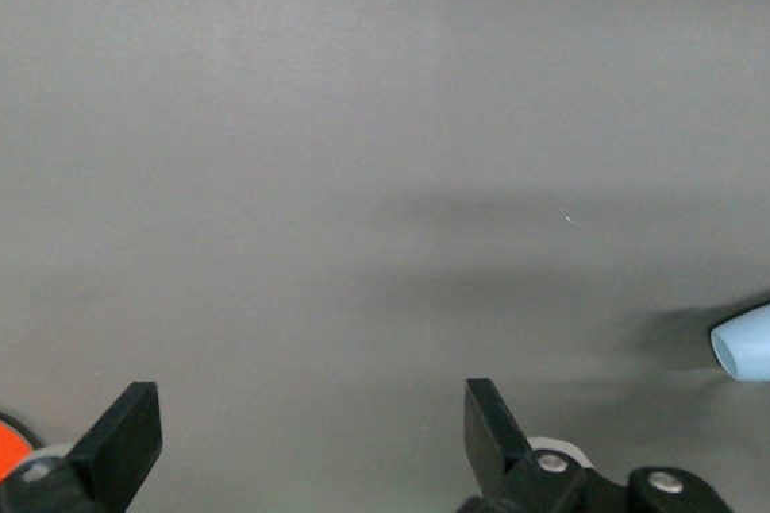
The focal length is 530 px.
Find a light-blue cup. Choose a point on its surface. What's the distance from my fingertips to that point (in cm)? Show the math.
Where the fingertips would meet: pixel (314, 414), depth ≈ 16.4 cm
Light-blue cup: pixel (743, 342), depth ≈ 50.9 cm
Forward = object depth - fingertip depth = 50.9 - 16.4 = 34.5 cm
Right of the fingertips ≈ 39.9 cm
Down from the fingertips ≈ 6.1 cm
Straight-line distance = √(forward² + right² + down²) = √(34.5² + 39.9² + 6.1²) = 53.1 cm
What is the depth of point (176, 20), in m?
0.502
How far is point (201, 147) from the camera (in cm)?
53.2
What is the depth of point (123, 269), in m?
0.570
